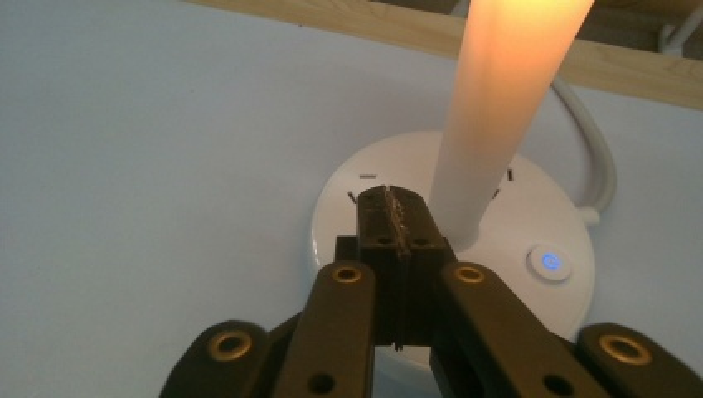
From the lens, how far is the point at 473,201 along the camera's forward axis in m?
0.12

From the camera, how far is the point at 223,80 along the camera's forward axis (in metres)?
0.26

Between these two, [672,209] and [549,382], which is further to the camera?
[672,209]

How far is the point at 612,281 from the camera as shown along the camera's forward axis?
17.1 centimetres

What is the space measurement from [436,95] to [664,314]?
0.17m

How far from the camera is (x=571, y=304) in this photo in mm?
132

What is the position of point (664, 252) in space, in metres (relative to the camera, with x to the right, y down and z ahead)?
(0.157, 0.027, 0.179)

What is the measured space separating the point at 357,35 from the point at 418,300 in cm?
27.3

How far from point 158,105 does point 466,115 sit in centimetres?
22.3

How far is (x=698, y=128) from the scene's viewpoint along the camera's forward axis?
0.23m

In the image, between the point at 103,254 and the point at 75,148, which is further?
the point at 75,148

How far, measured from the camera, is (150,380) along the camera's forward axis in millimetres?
146

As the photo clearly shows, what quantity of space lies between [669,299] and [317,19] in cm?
30.9

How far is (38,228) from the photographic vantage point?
0.19m

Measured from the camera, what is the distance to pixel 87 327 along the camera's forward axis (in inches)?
6.24

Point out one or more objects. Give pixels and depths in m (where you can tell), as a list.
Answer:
- small button (549, 264): 0.139 m
- cord (594, 153)

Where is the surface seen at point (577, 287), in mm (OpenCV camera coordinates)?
(86, 34, 135)

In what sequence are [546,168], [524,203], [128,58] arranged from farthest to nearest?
1. [128,58]
2. [546,168]
3. [524,203]
